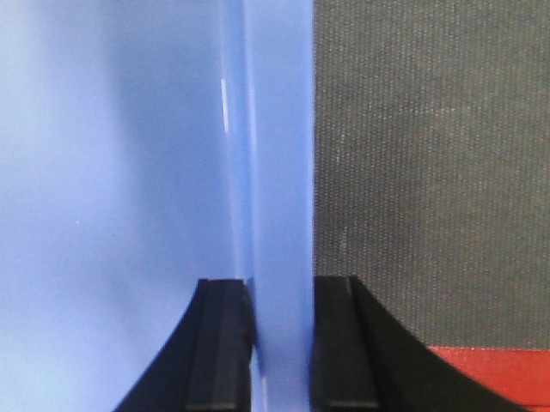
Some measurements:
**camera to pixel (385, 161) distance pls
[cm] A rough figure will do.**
Approx. 20 centimetres

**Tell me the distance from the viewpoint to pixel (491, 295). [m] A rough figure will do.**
Approx. 0.21 metres

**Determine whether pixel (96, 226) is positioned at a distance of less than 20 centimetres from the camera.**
Yep

